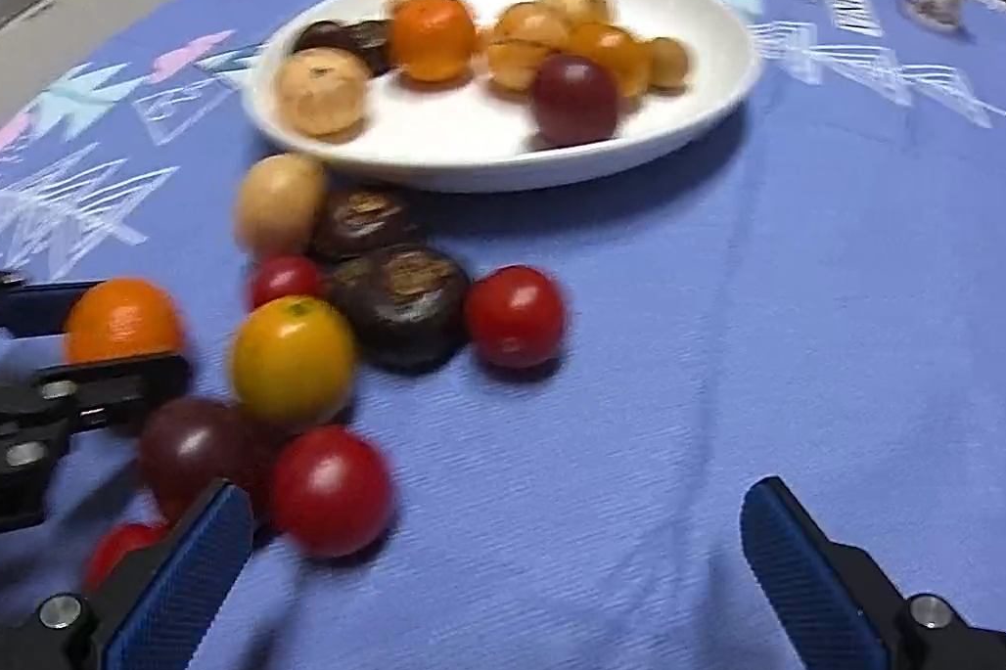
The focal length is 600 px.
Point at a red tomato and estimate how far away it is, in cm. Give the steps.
Pixel: (517, 316)
Edges: (516, 266), (516, 368)
Apparent span = 368 − 266 = 102 px
Real span ≈ 2.9 cm
Depth = focal length × real span ÷ apparent span = 600 × 2.9 ÷ 102 = 17.1 cm
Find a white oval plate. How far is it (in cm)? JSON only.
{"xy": [435, 140], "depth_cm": 25.7}
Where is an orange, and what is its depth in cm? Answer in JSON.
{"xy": [125, 316], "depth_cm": 15.9}
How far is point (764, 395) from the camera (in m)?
0.166
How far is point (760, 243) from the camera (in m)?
0.209
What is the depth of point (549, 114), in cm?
22.1
